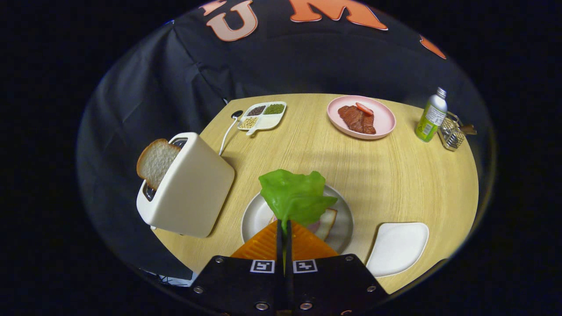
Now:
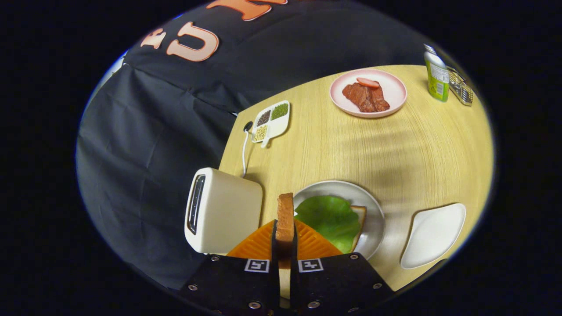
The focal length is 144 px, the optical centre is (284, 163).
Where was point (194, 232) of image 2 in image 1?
[149, 199]
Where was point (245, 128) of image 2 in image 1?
[233, 114]
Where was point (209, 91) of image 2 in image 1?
[214, 71]
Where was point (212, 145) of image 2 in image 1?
[191, 121]
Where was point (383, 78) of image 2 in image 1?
[379, 109]
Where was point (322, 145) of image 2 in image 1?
[306, 149]
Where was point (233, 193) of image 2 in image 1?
[207, 168]
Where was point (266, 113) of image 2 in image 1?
[260, 107]
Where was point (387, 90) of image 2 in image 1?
[378, 120]
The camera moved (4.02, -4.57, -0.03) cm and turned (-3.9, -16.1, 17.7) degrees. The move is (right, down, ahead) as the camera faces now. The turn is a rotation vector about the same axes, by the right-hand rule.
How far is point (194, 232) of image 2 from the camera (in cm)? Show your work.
In image 1: (149, 199)
Lens distortion: too large to triangulate
Depth ≈ 22.0 cm
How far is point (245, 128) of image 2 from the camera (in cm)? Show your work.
In image 1: (233, 114)
Lens distortion: too large to triangulate
Depth ≈ 57.9 cm
